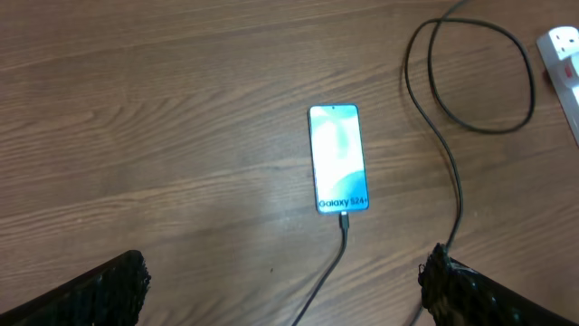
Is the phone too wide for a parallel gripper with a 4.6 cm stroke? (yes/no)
yes
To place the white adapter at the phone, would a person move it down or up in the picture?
down
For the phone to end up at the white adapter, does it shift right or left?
right
